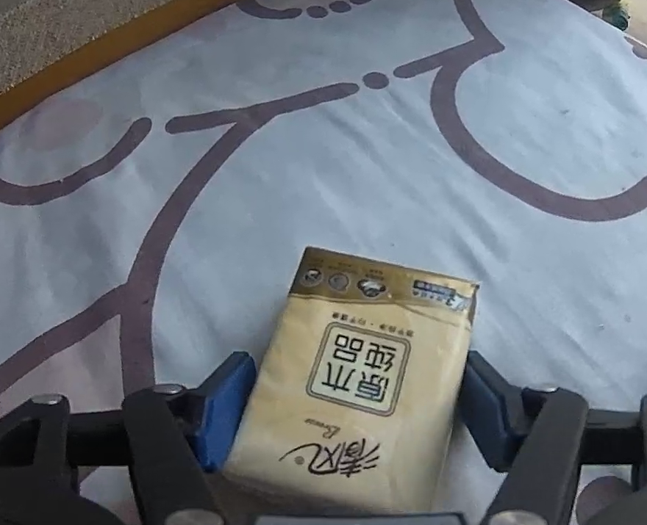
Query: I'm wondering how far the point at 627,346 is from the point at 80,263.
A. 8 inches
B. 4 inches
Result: A. 8 inches
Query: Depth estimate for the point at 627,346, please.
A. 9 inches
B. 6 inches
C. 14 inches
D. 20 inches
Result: B. 6 inches
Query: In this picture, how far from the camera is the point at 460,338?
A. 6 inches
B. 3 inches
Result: A. 6 inches
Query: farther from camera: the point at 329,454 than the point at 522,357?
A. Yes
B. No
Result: B. No
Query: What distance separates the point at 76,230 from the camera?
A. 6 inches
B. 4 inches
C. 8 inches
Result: C. 8 inches
